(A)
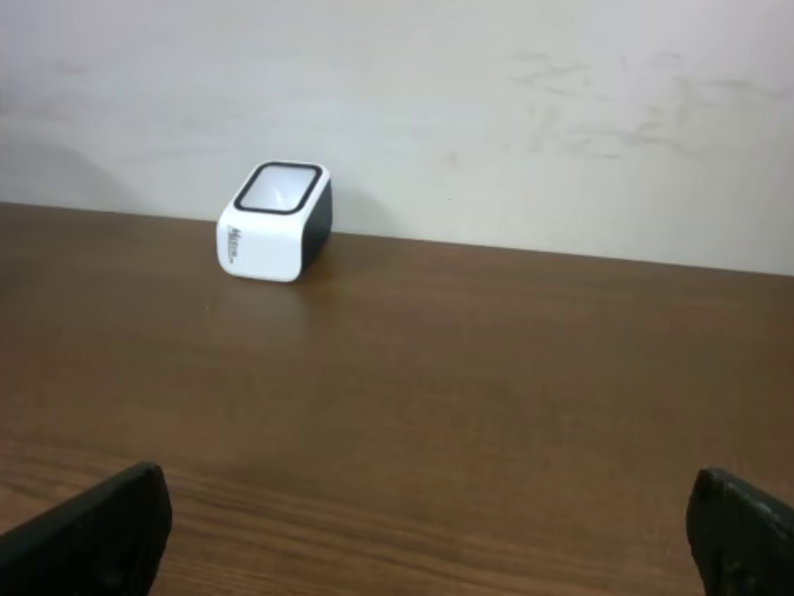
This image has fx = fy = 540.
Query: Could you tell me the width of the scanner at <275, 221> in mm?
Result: 116 mm wide.
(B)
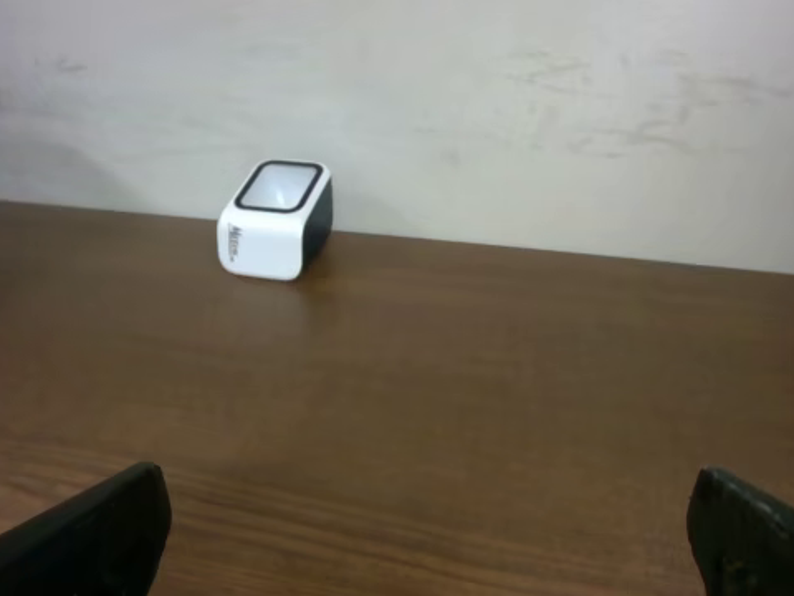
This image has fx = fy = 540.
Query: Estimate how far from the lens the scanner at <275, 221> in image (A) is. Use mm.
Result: That's 524 mm.
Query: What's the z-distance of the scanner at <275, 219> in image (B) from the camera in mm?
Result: Looks like 522 mm.
